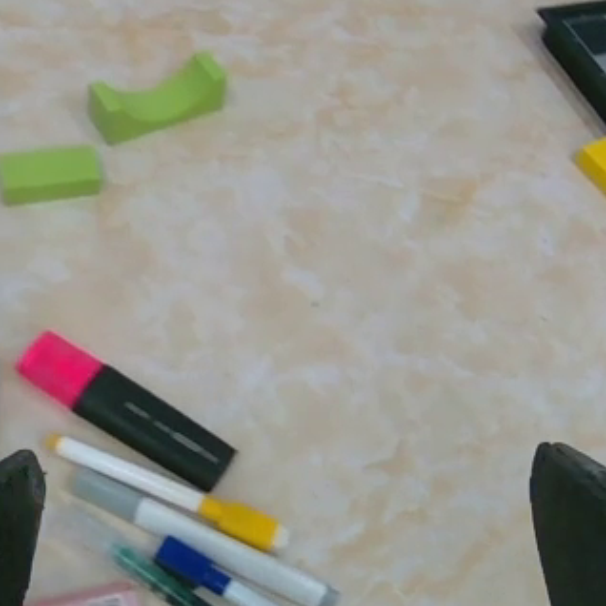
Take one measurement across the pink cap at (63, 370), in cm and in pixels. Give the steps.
Physical size ≈ 3.3 cm
Edges: (27, 347), (86, 386)
Size in pixels = √((86 - 27)² + (386 - 347)²) = 71 px
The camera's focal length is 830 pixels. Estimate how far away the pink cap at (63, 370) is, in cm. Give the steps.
Distance from the camera = focal length × physical size / size in pixels = 830 × 3.3 / 71 = 38.6 cm
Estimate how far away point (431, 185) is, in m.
0.491
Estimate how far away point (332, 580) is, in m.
0.359
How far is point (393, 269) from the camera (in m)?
0.452
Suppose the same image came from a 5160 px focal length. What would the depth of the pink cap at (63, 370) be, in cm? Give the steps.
Distance from the camera = focal length × physical size / size in pixels = 5160 × 3.3 / 71 = 239.8 cm
